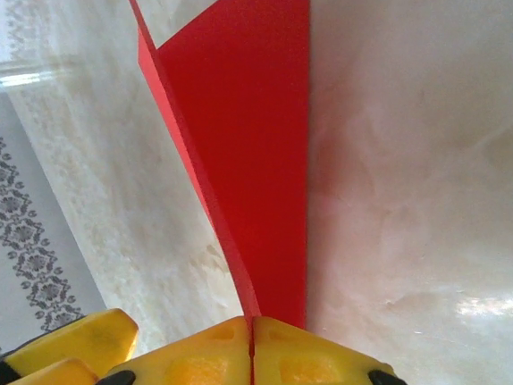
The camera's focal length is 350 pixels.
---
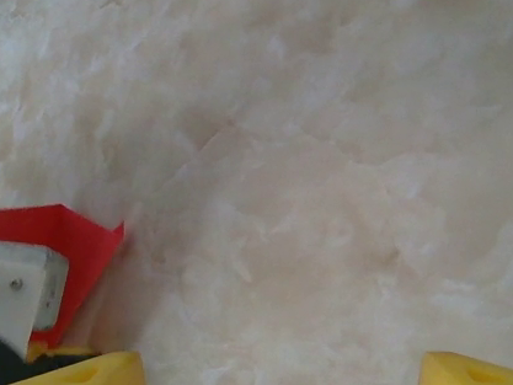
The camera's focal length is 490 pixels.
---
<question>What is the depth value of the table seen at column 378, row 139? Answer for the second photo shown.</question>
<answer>9.3 inches.</answer>
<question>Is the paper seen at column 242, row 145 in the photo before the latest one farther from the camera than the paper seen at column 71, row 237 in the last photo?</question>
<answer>No.</answer>
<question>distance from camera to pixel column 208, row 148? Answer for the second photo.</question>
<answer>12.0 inches.</answer>
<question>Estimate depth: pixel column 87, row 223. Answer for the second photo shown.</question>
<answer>13.1 inches.</answer>
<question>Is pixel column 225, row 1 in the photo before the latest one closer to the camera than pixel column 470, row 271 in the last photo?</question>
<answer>Yes.</answer>
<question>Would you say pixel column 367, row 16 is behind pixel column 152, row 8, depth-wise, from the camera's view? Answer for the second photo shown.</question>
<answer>No.</answer>
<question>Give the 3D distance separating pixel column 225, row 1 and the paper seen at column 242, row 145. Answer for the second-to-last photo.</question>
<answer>2.1 inches.</answer>
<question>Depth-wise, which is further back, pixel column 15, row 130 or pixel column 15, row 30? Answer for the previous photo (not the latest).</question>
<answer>Pixel column 15, row 130.</answer>
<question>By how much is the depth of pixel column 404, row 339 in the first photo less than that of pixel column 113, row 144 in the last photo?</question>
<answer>9.3 inches.</answer>
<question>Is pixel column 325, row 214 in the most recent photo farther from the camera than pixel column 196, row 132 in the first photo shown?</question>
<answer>Yes.</answer>
